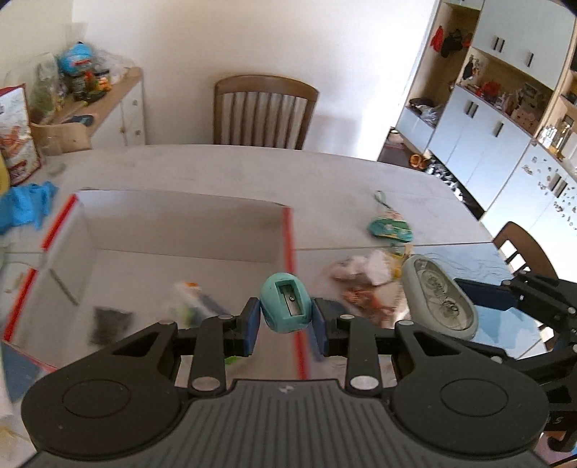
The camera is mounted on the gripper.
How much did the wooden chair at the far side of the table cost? I can't tell the chair's price from a photo.
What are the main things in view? Gripper, teal sharpener, open box, table, chairs, cabinets, assorted items
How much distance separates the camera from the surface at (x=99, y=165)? approx. 15.4 inches
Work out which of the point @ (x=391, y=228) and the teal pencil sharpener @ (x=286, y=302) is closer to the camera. the teal pencil sharpener
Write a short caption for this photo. Gripper holding a small item over a cluttered table
